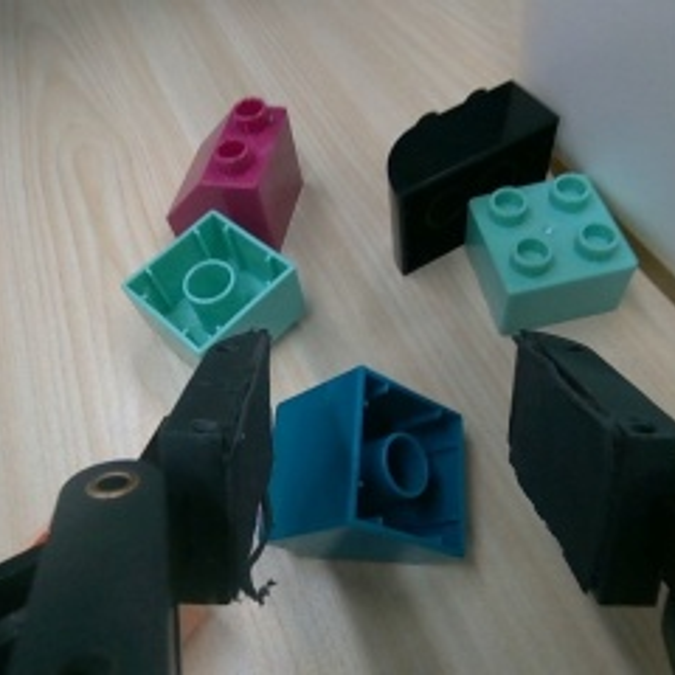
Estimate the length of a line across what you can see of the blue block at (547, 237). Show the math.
Real size ≈ 3.5 cm
Opposite edges: (535, 184), (566, 318)
Size in pixels = sqrt((566 - 535)^2 + (318 - 184)^2) = 138 px
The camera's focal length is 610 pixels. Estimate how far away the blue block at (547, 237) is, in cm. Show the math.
Distance = focal length * real size / size in pixels = 610 * 3.5 / 138 = 15.5 cm
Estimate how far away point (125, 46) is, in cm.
24.8
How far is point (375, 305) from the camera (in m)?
0.17
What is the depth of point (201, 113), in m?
0.22
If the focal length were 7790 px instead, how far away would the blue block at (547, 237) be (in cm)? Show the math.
Distance = focal length * real size / size in pixels = 7790 * 3.5 / 138 = 197.6 cm
